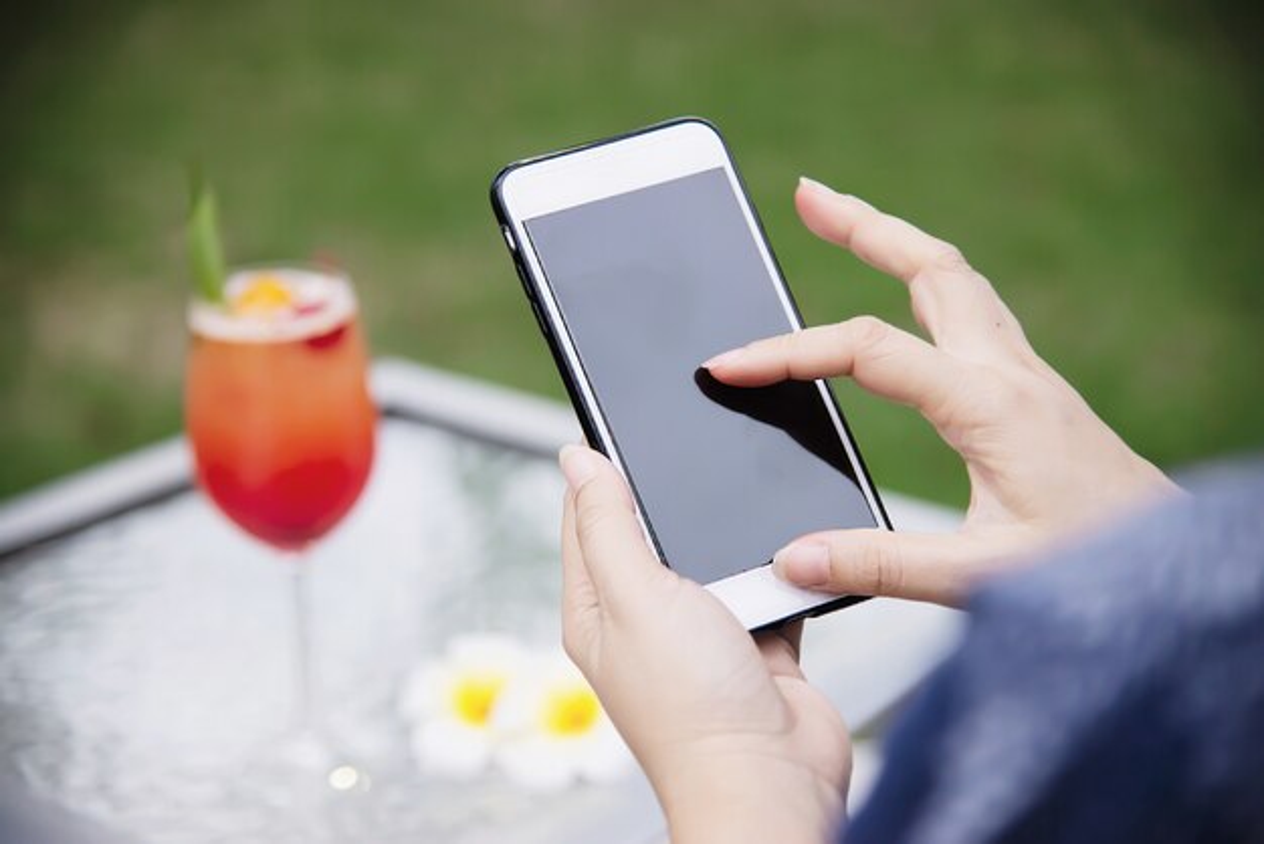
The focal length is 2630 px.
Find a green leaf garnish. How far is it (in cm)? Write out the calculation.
Location: (204, 241)
Opposite edges: (194, 166), (211, 301)
Size in pixels = √((211 − 194)² + (301 − 166)²) = 136 px
Actual size ≈ 4.5 cm
Depth = focal length × actual size / size in pixels = 2630 × 4.5 / 136 = 87.0 cm
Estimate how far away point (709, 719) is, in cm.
67.4
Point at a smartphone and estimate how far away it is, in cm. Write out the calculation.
Location: (649, 340)
Opposite edges: (584, 146), (806, 614)
Size in pixels = √((806 − 584)² + (614 − 146)²) = 518 px
Actual size ≈ 15.9 cm
Depth = focal length × actual size / size in pixels = 2630 × 15.9 / 518 = 80.7 cm
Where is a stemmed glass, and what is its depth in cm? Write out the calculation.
Location: (283, 437)
Opposite edges: (267, 267), (311, 768)
Size in pixels = √((311 − 267)² + (768 − 267)²) = 503 px
Actual size ≈ 17.2 cm
Depth = focal length × actual size / size in pixels = 2630 × 17.2 / 503 = 89.9 cm
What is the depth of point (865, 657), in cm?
89.9
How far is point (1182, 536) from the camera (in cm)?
49.3
